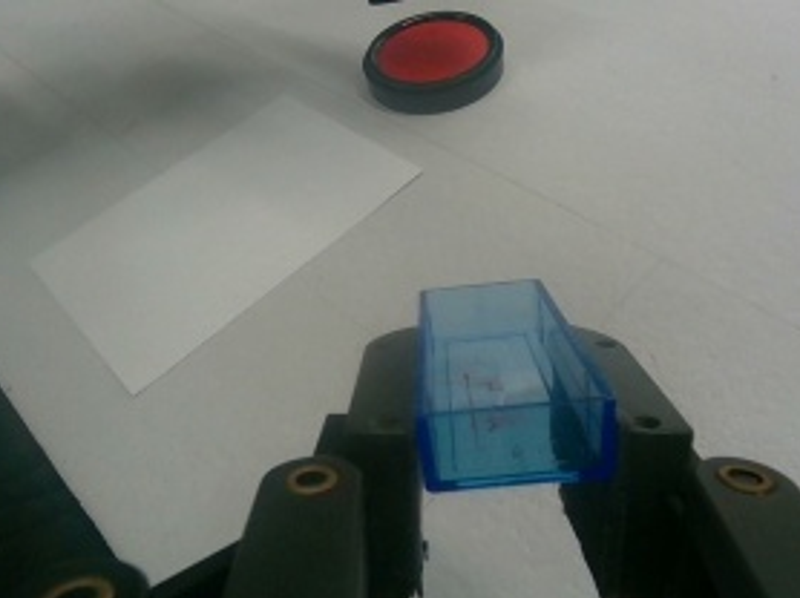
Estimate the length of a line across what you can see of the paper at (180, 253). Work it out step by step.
True size ≈ 14.5 cm
Edge pixels: (84, 328), (343, 127)
Size in the image = √((343 − 84)² + (328 − 127)²) = 328 px
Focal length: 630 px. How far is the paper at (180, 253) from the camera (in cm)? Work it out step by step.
Depth = focal length × true size ÷ size in the image = 630 × 14.5 ÷ 328 = 27.9 cm
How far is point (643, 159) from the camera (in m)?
0.26
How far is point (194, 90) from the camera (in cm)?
33.7
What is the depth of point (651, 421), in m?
0.08
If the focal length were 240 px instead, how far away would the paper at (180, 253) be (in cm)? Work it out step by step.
Depth = focal length × true size ÷ size in the image = 240 × 14.5 ÷ 328 = 10.6 cm
